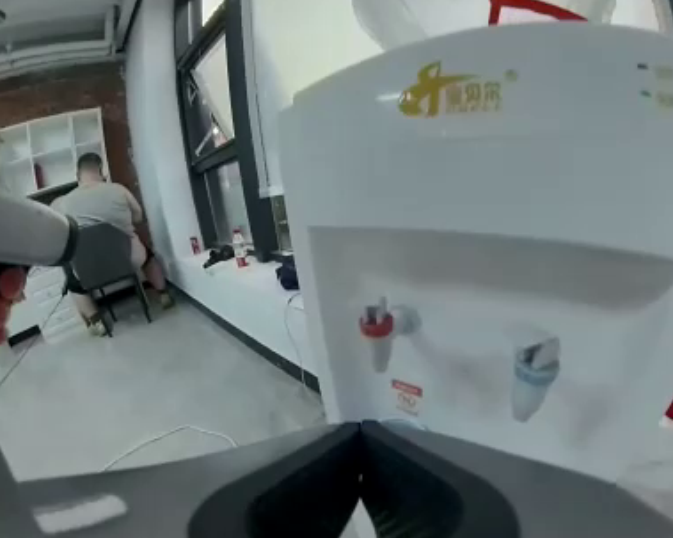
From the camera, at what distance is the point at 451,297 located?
0.186 meters

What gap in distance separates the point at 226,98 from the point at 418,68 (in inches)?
73.87

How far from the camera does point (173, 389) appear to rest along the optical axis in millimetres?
1127

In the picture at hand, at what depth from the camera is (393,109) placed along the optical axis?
135mm

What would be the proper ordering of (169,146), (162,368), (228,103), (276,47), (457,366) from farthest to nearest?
1. (169,146)
2. (228,103)
3. (162,368)
4. (276,47)
5. (457,366)

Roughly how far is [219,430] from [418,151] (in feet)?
3.688

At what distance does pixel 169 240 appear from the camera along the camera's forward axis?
200.6cm

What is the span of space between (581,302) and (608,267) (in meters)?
0.028

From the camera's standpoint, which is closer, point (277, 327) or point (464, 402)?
point (464, 402)

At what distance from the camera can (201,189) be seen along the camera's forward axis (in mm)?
2044

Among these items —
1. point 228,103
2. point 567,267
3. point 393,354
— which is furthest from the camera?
point 228,103

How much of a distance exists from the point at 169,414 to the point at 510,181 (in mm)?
1356

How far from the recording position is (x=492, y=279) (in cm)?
15.9

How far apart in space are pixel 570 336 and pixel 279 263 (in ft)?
4.518

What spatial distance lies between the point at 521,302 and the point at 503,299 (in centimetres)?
1.2

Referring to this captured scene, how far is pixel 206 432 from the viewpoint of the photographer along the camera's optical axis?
2.884 ft

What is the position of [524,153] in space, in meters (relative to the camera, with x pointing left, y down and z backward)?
(-0.084, -0.054, -0.101)

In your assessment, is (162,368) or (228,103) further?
(228,103)

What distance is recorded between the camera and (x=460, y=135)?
117 mm

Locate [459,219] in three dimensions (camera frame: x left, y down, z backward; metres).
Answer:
(-0.064, -0.027, -0.132)

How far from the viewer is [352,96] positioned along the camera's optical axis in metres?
0.149

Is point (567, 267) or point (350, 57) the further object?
point (350, 57)

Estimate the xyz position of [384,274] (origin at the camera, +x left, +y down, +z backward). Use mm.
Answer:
(-39, 4, -217)
